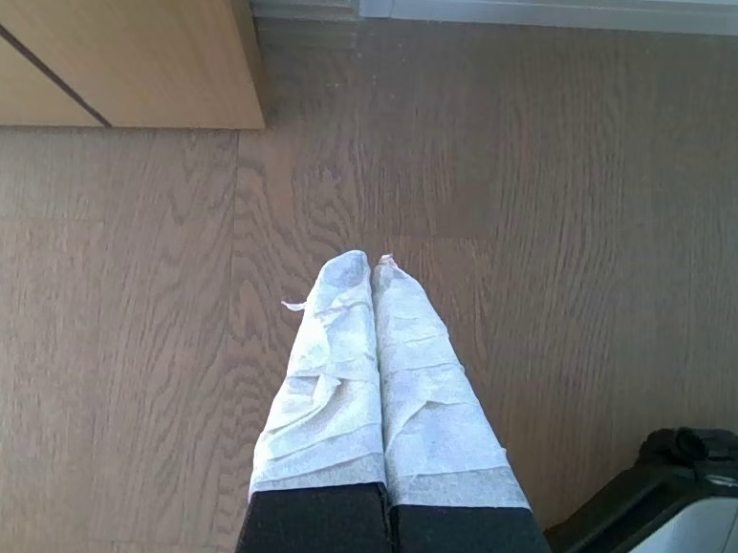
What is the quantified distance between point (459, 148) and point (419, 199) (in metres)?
0.067

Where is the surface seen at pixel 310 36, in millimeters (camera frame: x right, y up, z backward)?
(-62, 244, -638)

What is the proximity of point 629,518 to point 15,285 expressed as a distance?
1.931ft

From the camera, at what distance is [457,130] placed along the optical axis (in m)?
0.664

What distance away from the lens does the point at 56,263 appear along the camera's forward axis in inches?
24.19

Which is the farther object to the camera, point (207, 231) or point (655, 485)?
point (207, 231)

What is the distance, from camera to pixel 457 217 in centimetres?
65.9

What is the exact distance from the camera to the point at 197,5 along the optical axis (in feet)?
1.225

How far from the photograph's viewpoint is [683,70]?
687mm

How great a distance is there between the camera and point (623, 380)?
666 mm

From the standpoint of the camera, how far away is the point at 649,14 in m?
0.661

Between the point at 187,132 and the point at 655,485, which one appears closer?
the point at 655,485

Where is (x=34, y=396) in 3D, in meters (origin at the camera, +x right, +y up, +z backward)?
(-0.348, -0.125, -0.607)

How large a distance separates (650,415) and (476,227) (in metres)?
0.265

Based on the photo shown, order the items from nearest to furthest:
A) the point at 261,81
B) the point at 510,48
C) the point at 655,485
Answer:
the point at 655,485
the point at 261,81
the point at 510,48

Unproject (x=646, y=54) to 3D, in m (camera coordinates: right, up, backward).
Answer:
(0.285, 0.229, -0.684)

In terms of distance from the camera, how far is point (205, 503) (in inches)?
24.52

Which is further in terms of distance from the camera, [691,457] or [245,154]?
[245,154]

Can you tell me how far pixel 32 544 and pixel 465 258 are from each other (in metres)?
0.544

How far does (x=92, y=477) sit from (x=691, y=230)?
2.210ft

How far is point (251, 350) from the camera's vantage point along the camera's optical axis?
634mm

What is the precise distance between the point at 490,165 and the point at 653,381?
0.280m

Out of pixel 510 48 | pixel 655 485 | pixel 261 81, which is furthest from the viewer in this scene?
pixel 510 48
